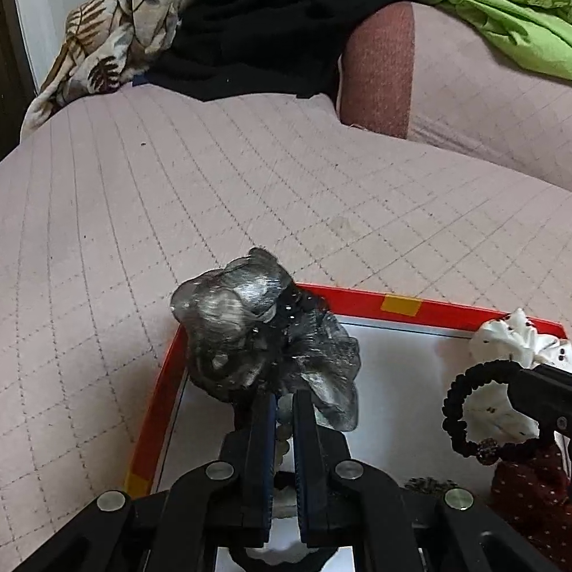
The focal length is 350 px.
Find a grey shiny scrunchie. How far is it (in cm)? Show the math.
Pixel: (265, 340)
Opposite edges: (196, 276), (344, 432)
Span in pixels = √((344 − 196)² + (432 − 276)²) = 215 px
Actual span ≈ 9.9 cm
Depth = focal length × actual span ÷ span in pixels = 350 × 9.9 ÷ 215 = 16.1 cm
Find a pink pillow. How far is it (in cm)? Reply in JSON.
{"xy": [516, 116], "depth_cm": 37.5}
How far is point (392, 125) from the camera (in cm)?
44.5
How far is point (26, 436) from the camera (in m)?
0.17
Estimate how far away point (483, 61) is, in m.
0.35
